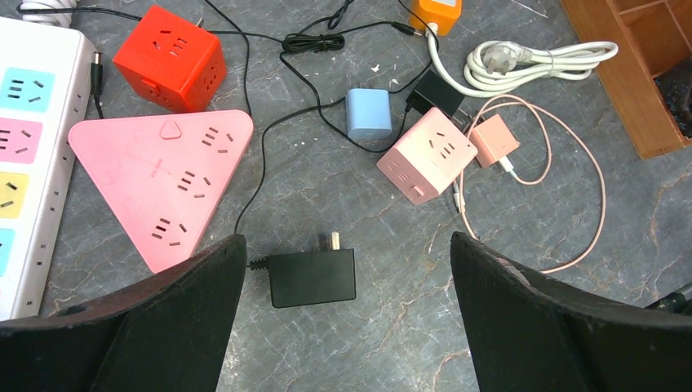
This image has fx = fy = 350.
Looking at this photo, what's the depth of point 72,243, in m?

0.286

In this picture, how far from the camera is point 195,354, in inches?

3.9

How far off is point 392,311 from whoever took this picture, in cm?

33.3

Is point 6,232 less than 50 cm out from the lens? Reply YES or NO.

YES.

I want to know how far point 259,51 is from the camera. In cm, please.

35.5

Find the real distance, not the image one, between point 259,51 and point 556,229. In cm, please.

37.1

